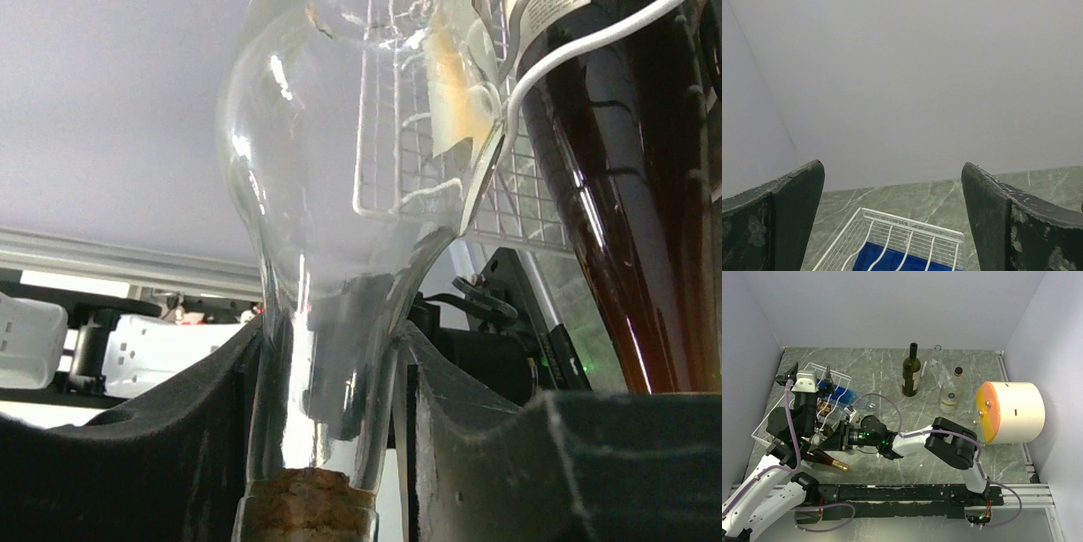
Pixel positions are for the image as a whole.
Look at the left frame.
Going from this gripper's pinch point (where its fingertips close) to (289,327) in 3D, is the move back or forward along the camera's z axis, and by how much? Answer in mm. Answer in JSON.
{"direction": "back", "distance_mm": 28}

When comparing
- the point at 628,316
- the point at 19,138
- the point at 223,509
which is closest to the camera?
the point at 223,509

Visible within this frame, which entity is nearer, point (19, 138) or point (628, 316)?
point (628, 316)

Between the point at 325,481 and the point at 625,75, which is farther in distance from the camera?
the point at 625,75

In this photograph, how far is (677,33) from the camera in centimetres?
20.6

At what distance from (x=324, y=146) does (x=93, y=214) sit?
20.29 inches

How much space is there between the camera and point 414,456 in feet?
0.296

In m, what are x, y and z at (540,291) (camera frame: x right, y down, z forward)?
(0.118, 0.014, 0.322)

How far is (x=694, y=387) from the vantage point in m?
0.169

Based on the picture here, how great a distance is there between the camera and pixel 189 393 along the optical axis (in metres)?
0.086

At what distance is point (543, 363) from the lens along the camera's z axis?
0.297 m

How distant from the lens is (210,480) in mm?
76

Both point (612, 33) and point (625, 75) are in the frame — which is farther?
point (625, 75)

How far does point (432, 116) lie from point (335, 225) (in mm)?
35

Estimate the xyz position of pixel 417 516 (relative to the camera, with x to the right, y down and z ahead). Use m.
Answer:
(0.010, 0.043, 0.087)

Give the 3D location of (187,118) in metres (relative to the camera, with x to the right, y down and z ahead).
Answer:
(-0.168, -0.147, 0.470)

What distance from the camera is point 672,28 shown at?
0.206 m

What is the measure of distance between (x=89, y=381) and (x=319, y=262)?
0.343 metres

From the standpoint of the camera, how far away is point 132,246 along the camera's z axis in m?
0.573

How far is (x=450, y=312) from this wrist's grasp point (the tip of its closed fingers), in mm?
290

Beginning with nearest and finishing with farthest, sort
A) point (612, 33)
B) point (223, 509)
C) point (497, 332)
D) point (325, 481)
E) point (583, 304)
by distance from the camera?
point (223, 509), point (325, 481), point (612, 33), point (583, 304), point (497, 332)

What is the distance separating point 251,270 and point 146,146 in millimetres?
187

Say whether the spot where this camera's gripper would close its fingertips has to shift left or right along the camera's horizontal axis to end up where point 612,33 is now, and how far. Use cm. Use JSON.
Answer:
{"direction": "right", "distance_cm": 7.7}

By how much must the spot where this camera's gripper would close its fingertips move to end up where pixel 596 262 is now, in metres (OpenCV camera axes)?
(0.105, -0.021, 0.055)

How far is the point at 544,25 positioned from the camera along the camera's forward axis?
0.220 metres

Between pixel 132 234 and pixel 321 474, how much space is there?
0.528 metres

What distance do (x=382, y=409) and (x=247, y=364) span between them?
0.129 ft
